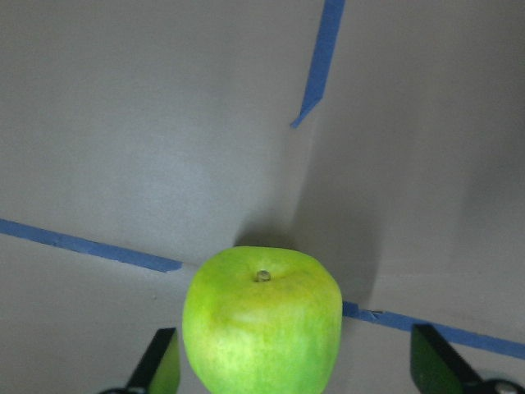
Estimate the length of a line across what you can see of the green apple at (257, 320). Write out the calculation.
Physical span ≈ 7.7 cm
Endpoints: (182, 320), (341, 320)
Span in the image = 341 − 182 = 159 px
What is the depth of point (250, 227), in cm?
22.3
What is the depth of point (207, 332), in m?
0.167
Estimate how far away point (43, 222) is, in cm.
24.0
